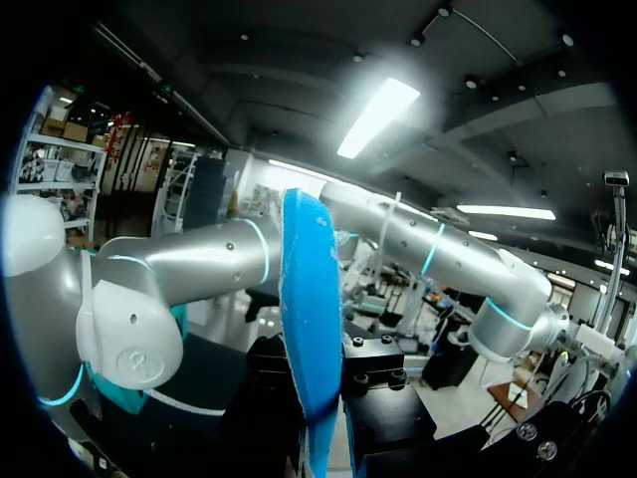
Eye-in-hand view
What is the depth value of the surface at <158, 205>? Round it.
The surface at <158, 205> sits 10 ft from the camera.
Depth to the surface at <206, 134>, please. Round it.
Measured from the camera, the surface at <206, 134> is 12 ft away.
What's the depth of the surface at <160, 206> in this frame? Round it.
The camera is separated from the surface at <160, 206> by 10 ft.
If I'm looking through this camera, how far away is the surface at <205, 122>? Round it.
The surface at <205, 122> is at a depth of 10 ft.
